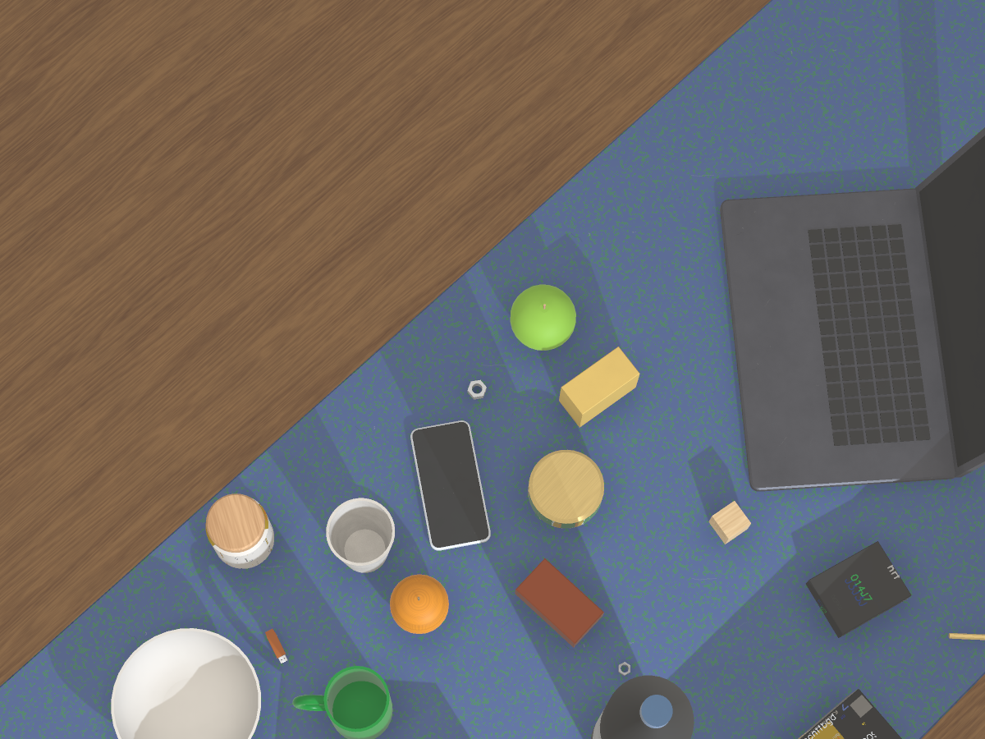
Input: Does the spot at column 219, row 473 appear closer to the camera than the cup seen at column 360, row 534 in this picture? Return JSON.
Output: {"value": false}
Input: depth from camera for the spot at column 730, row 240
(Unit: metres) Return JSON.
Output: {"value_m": 2.34}
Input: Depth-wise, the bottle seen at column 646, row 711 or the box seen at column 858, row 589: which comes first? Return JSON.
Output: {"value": "bottle"}
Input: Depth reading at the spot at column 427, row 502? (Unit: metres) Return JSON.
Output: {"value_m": 2.25}
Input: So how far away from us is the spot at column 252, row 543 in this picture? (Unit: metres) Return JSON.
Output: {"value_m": 2.15}
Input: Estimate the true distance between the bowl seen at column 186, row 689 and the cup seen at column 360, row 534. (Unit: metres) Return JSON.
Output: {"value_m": 0.26}
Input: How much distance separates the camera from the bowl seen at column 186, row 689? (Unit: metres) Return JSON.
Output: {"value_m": 2.19}
